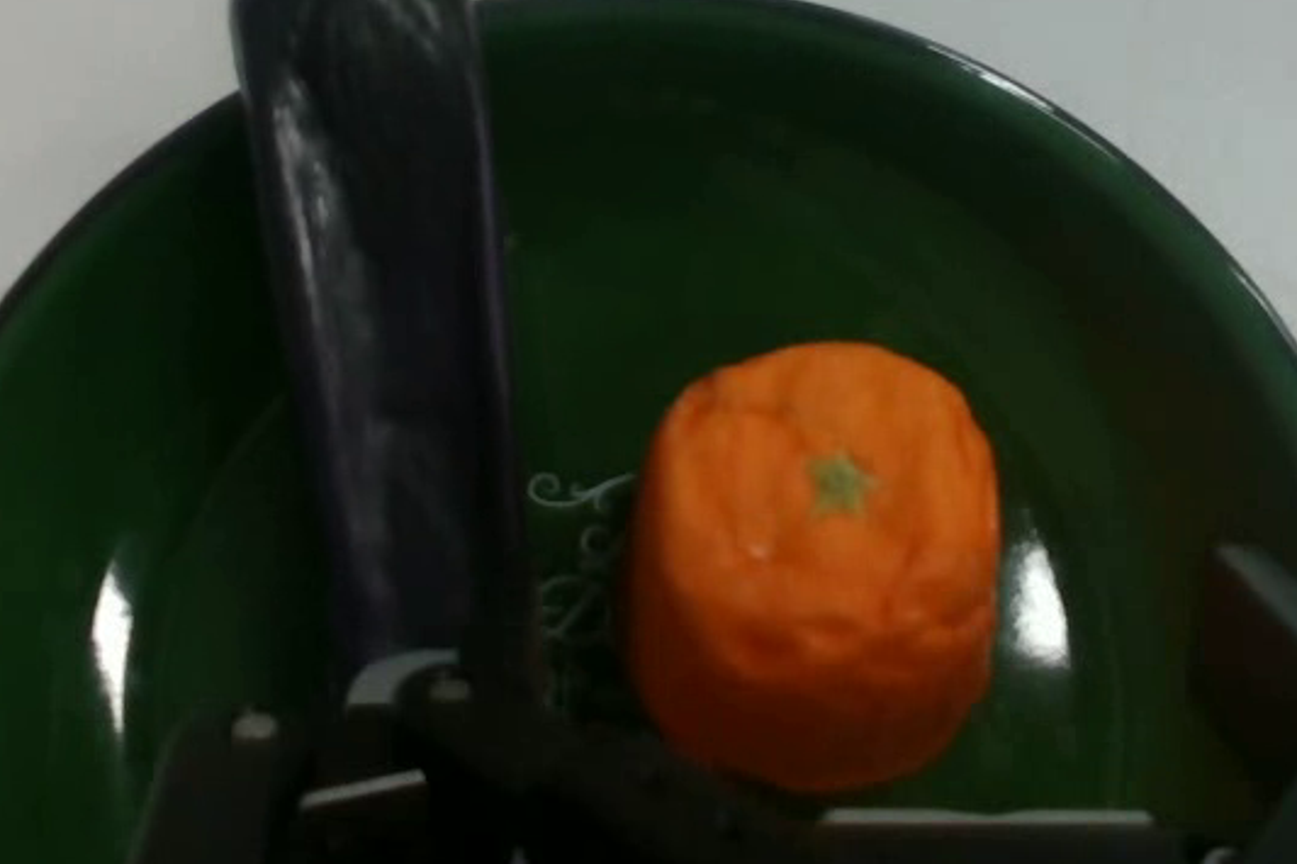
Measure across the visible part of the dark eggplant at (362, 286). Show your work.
Actual size ≈ 3.3 cm
Endpoints: (278, 300), (499, 265)
Size in pixels = sqrt((499 - 278)^2 + (300 - 265)^2) = 224 px
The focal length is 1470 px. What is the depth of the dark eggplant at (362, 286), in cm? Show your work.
Depth = focal length * actual size / size in pixels = 1470 * 3.3 / 224 = 21.7 cm
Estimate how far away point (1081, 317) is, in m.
0.24
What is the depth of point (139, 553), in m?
0.24
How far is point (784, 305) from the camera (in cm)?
26.2
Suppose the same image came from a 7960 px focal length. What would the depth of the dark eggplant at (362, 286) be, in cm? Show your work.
Depth = focal length * actual size / size in pixels = 7960 * 3.3 / 224 = 117.3 cm
